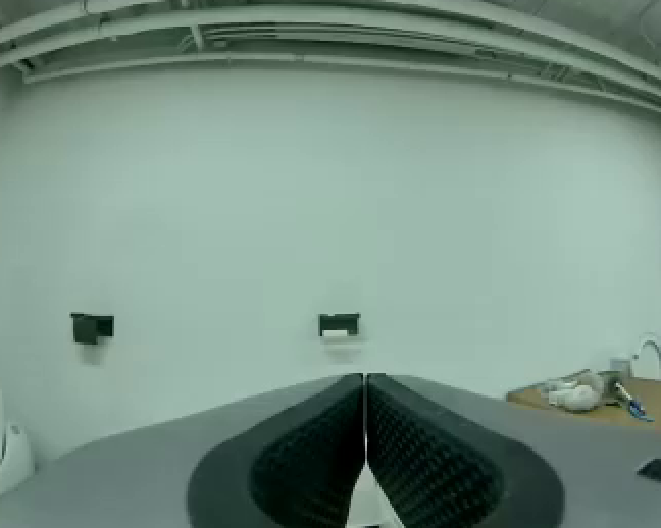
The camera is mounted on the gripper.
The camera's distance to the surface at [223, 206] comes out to 150 centimeters.
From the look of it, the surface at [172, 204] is 148 centimeters from the camera.
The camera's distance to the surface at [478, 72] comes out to 158 centimeters.
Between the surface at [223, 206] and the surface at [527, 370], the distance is 185 centimeters.
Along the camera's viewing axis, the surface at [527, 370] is 149 centimeters out.
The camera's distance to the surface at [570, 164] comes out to 167 centimeters.
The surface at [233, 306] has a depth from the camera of 145 centimeters.
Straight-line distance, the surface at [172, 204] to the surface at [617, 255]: 279 centimeters.
